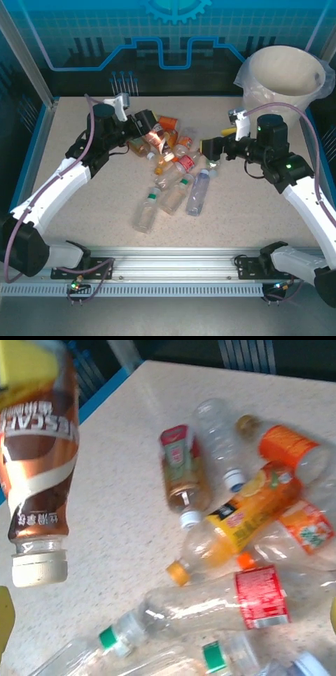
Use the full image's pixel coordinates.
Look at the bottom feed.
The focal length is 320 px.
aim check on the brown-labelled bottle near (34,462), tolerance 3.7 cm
no
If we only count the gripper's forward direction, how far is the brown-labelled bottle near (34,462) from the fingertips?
roughly 0.115 m
